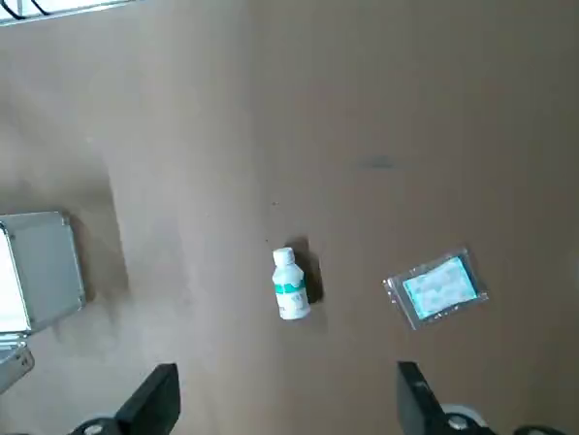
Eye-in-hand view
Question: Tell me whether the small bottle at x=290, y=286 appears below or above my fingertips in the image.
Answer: above

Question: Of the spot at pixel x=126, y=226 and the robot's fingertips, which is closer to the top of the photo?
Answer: the spot at pixel x=126, y=226

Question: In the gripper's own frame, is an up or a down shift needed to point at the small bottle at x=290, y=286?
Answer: down

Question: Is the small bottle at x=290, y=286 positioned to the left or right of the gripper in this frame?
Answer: left

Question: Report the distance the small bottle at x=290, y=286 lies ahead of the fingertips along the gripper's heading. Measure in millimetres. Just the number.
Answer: 370

